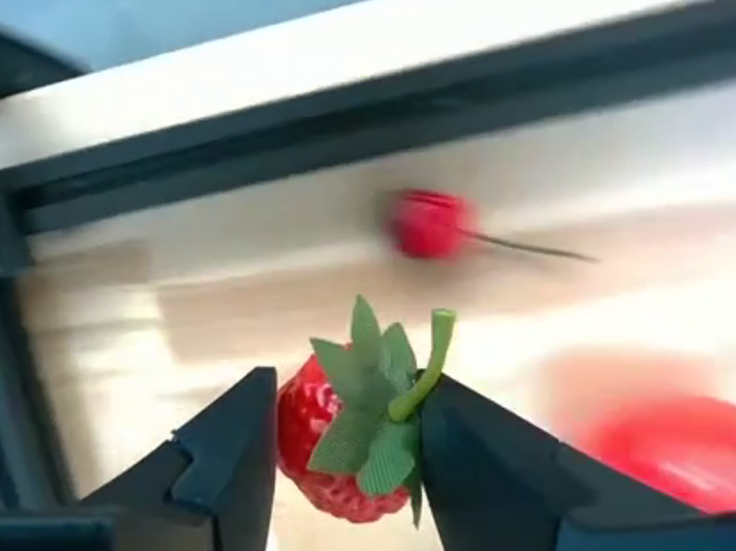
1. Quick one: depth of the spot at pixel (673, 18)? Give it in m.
0.148 m
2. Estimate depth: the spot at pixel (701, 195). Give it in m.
0.172 m
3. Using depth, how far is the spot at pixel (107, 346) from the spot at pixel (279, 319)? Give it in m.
0.060 m
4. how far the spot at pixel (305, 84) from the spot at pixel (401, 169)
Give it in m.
0.037 m
